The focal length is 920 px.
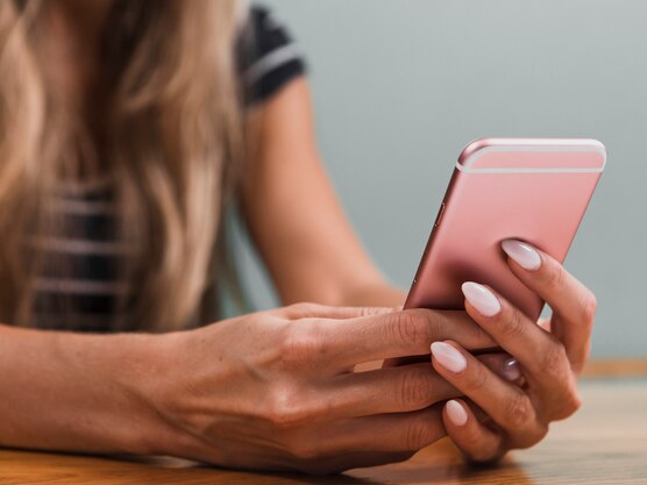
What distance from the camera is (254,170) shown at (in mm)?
1249

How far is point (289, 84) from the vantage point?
1.29 meters

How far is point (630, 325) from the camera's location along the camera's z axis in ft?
6.41

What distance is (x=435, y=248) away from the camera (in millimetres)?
484

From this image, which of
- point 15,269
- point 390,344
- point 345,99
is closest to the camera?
point 390,344

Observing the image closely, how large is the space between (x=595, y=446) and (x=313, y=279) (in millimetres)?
537

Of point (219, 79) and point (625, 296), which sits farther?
point (625, 296)

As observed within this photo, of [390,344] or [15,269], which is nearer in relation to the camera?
[390,344]

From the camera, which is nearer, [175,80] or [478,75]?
[175,80]

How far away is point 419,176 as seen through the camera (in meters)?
1.92

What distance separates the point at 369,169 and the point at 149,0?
2.50 feet

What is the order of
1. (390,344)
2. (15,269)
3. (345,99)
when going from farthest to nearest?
1. (345,99)
2. (15,269)
3. (390,344)

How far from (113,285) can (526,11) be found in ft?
3.89

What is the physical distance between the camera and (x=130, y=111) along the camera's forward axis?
3.79ft

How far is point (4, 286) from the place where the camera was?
110 cm

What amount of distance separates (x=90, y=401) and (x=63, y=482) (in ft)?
0.26

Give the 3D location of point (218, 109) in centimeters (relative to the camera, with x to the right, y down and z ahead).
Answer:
(-14, -17, 119)

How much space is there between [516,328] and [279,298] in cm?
77

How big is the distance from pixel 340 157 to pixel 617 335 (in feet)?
2.30

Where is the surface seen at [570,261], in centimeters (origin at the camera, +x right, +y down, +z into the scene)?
(52, 4, 193)

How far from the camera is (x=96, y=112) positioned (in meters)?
1.20

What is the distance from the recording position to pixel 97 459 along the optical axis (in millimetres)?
590

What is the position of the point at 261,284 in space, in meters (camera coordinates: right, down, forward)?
(-0.12, 0.08, 1.83)
